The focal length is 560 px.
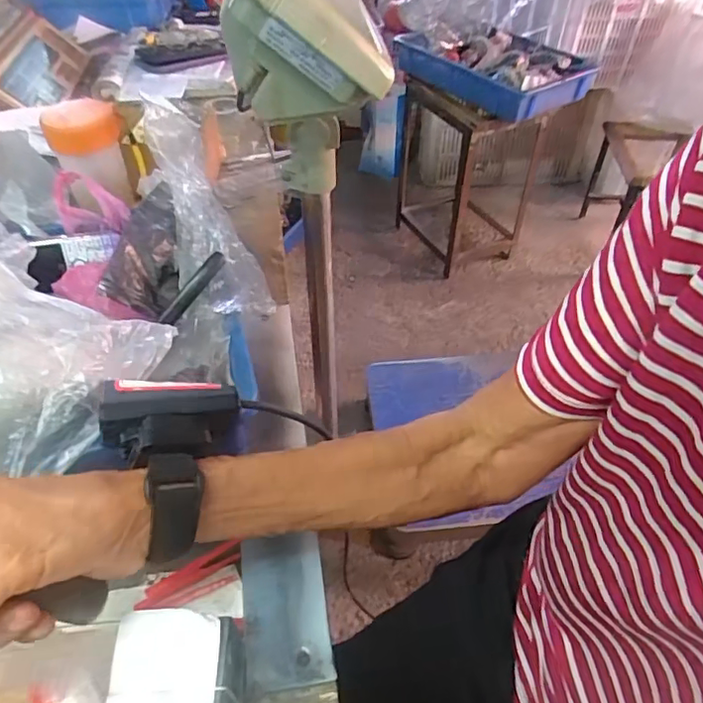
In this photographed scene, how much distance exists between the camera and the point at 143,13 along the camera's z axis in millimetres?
1216

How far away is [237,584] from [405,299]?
4.045 ft

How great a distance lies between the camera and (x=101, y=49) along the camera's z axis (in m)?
1.115

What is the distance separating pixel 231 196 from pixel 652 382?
1.821 ft

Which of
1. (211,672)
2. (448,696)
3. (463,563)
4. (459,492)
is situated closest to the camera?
(211,672)

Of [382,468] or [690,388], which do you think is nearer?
[690,388]

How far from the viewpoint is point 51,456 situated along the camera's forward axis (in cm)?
29.3

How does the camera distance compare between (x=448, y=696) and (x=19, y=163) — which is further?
(x=19, y=163)

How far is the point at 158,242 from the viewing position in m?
0.513

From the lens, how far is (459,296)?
1.525 m

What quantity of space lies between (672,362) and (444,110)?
1.266m

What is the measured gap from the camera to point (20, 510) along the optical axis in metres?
0.241

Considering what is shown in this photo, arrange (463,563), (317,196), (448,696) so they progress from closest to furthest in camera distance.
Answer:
(448,696), (463,563), (317,196)

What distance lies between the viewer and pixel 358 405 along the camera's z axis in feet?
4.217

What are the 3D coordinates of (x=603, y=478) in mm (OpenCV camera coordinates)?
(136, 69, 304)

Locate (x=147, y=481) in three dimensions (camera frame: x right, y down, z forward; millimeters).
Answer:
(-95, 60, 261)

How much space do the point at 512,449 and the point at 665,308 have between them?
0.403 ft

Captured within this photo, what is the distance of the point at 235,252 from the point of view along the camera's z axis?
44.3 cm

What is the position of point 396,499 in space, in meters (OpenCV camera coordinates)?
(0.026, 0.085, 0.322)

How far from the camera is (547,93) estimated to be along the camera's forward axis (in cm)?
123.9

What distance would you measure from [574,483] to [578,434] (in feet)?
0.115

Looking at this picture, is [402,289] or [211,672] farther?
[402,289]

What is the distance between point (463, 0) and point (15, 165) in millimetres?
1249
